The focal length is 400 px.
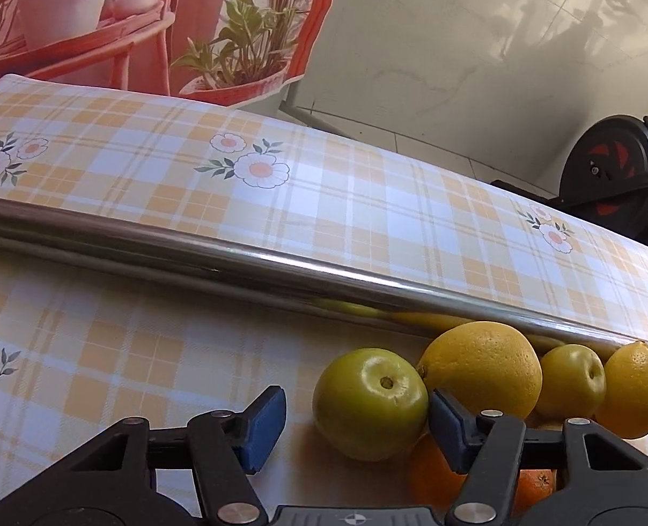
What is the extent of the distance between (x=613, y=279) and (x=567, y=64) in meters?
1.140

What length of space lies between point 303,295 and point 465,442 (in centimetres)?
11.4

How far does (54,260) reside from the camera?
0.576 ft

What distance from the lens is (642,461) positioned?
57 mm

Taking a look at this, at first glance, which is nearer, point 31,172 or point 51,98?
point 31,172

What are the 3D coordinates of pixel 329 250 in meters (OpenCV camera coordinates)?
(0.003, -0.007, 0.242)

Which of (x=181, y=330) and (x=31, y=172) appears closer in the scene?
(x=181, y=330)

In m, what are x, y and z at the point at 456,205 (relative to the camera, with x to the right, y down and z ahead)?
(0.108, -0.049, 0.316)

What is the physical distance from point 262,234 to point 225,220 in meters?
0.024

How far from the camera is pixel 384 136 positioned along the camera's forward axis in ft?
4.268

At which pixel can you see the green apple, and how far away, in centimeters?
(370, 403), 14.1 centimeters

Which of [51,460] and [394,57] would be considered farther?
[394,57]

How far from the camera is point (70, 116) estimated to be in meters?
0.268

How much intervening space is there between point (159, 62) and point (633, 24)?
1436mm

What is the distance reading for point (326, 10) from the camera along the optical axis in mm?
900

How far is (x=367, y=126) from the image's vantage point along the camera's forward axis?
1309 millimetres

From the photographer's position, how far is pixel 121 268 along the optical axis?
18.0 centimetres

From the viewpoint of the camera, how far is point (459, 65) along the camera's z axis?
3.682 ft
